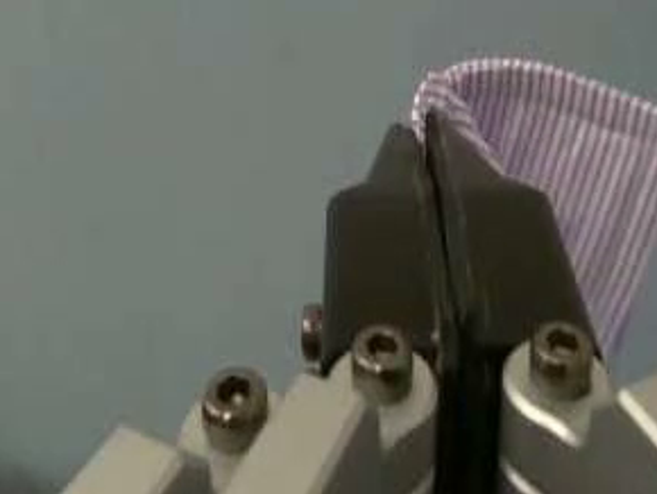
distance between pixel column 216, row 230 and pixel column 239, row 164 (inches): 1.7
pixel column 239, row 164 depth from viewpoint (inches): 19.5
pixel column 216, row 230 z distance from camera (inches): 20.4
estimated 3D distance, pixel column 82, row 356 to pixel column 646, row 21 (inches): 17.8
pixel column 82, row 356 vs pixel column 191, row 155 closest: pixel column 191, row 155
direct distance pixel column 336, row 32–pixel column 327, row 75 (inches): 0.9
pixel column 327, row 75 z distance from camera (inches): 17.8
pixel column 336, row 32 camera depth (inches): 17.3
